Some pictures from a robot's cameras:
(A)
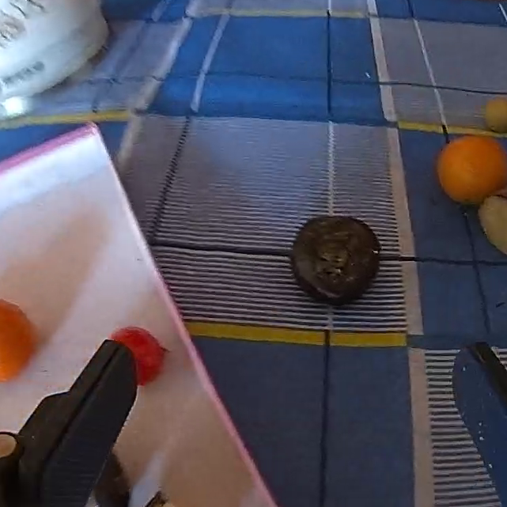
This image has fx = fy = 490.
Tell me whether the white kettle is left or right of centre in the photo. left
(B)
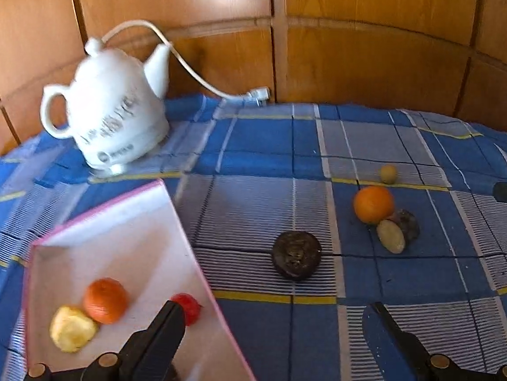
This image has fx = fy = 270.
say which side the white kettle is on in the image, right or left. left
